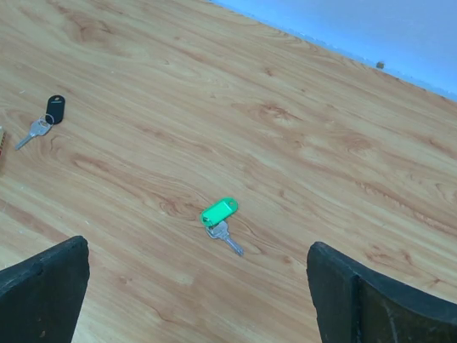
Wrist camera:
### For alignment with the green key seen at column 222, row 210, what lateral step should the arm take (mm)? Answer in JSON. Count right as positive.
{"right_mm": 17}

### How far ahead, along the approach direction, is the green key seen at column 222, row 210 from the gripper fingers (mm)? Answer in JSON.
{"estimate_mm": 186}

